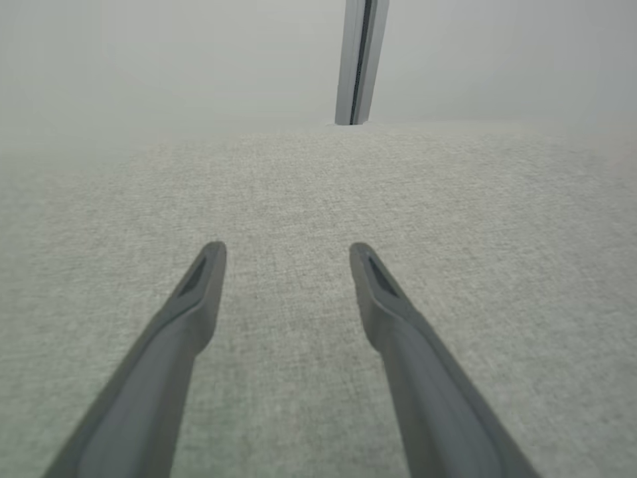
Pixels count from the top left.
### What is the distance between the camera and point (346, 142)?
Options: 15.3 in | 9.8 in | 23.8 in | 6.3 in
9.8 in

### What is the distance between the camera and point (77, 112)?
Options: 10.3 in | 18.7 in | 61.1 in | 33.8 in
18.7 in

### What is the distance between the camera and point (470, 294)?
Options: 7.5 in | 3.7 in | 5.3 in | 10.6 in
5.3 in

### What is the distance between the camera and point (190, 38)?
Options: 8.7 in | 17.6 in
17.6 in

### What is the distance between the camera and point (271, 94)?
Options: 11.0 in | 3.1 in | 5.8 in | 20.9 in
20.9 in

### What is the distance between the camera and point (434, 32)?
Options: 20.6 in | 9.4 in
20.6 in

